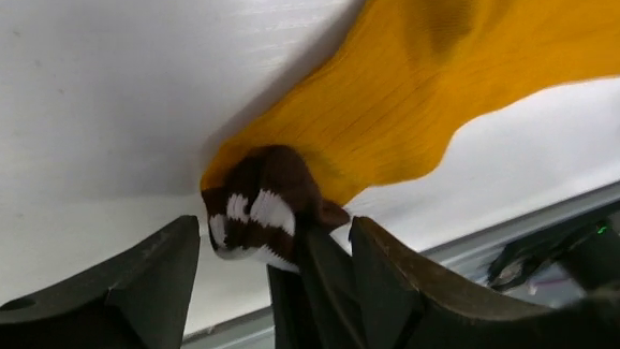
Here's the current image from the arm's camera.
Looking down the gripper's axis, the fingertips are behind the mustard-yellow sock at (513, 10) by 5 centimeters.
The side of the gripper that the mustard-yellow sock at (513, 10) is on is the right.
